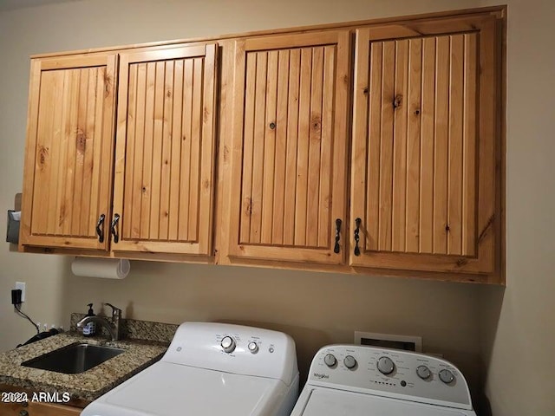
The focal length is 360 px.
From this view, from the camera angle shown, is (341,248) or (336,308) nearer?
(341,248)

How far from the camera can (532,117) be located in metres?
1.03

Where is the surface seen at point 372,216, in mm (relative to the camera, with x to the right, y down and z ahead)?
(346, 30, 1310)

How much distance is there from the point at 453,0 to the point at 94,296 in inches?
94.5

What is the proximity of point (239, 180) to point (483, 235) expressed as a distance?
35.6 inches

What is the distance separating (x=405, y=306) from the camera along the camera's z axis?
1.63 meters

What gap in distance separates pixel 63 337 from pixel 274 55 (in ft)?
5.97

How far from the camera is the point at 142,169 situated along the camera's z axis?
1580 millimetres

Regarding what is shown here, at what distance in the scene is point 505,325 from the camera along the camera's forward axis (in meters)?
1.21

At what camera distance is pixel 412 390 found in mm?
1331

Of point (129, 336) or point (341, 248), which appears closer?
point (341, 248)

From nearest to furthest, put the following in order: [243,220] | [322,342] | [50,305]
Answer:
[243,220] → [322,342] → [50,305]

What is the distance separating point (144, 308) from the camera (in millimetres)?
1986

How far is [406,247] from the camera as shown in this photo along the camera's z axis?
1.27 meters

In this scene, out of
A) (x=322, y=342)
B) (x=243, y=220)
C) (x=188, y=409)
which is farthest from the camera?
(x=322, y=342)

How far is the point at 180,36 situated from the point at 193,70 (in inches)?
23.1

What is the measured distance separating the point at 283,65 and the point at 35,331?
212 cm

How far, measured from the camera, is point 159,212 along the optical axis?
155 cm

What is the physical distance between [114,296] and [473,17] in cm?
214

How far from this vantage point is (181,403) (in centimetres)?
124

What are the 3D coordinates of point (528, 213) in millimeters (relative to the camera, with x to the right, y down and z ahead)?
(728, 16, 1042)

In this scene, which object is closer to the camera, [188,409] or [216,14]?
[188,409]

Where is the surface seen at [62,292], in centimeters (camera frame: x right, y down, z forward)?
(-129, 50, 214)
